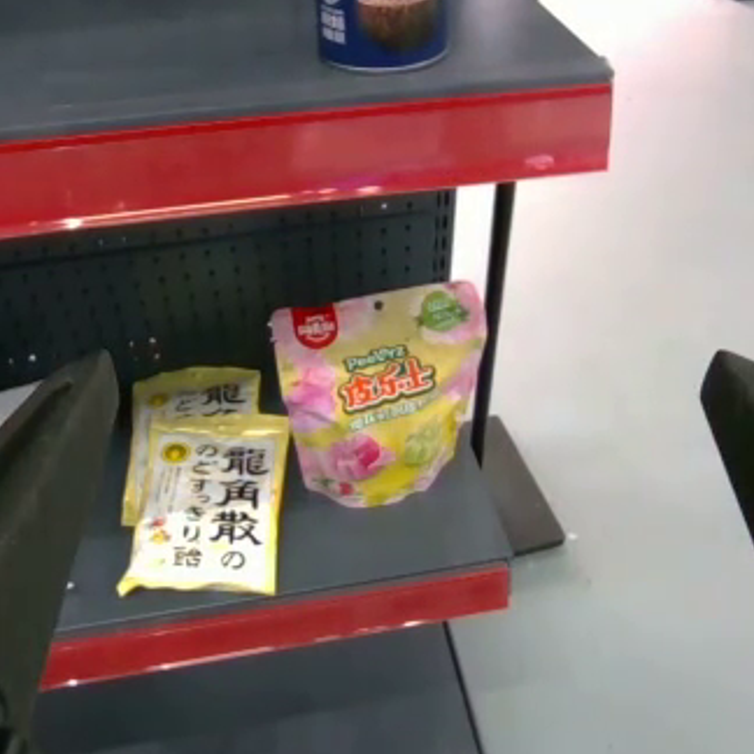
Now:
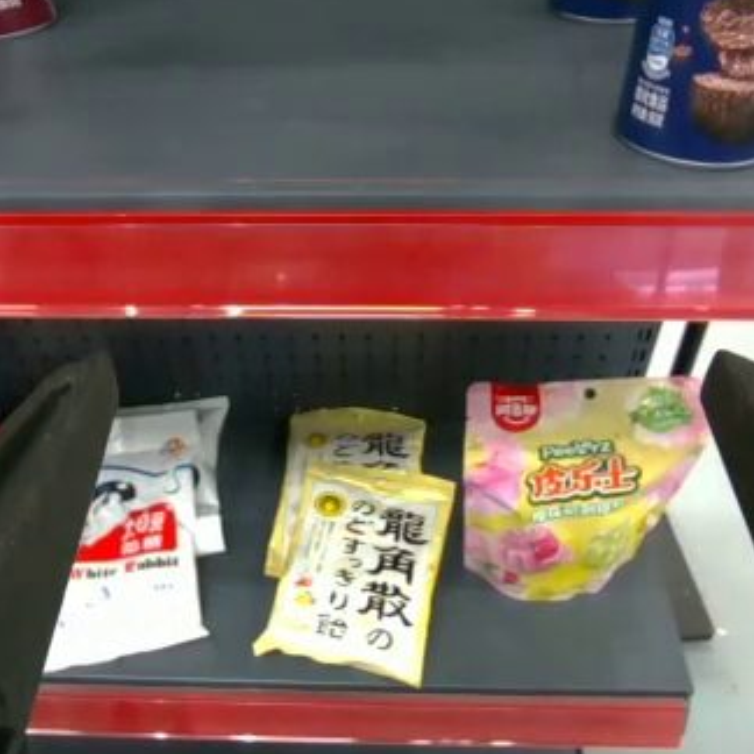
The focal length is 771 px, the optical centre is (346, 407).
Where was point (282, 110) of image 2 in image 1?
[36, 65]
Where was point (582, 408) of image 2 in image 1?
[374, 319]
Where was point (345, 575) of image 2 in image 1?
[195, 511]
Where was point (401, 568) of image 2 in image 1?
[247, 497]
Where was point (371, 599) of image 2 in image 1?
[221, 527]
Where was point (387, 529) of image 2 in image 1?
[231, 466]
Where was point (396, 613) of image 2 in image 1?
[246, 535]
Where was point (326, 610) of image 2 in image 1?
[181, 543]
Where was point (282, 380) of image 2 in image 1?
[118, 351]
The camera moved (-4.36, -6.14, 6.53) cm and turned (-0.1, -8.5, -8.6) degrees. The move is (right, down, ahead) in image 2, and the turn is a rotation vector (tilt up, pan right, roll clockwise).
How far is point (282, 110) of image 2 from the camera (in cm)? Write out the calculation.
In image 1: (36, 65)
Lens distortion: small
Corrected for the turn = (36, 65) rotated by (0.1, 8.5, 8.6) degrees = (213, 45)
Parallax in x = 213 − 282 = -69 px
Pixels from centre = 213 − 346 = -133 px
Depth = (focal length × move right − pixels from centre × move ahead) / parallax = (771 × (-4.36) − (-133) × 6.53) / (-69) = (-3361.56 − (-868.49)) / (-69) = -2493.07 / (-69) = 36.1 cm
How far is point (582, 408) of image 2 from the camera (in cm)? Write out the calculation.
In image 1: (374, 319)
Lens distortion: small
Corrected for the turn = (374, 319) rotated by (0.1, 8.5, 8.6) degrees = (503, 330)
Parallax in x = 503 − 582 = -79 px
Pixels from centre = 503 − 346 = 157 px
Depth = (focal length × move right − pixels from centre × move ahead) / parallax = (771 × (-4.36) − 157 × 6.53) / (-79) = (-3361.56 − 1025.21) / (-79) = -4386.77 / (-79) = 55.5 cm
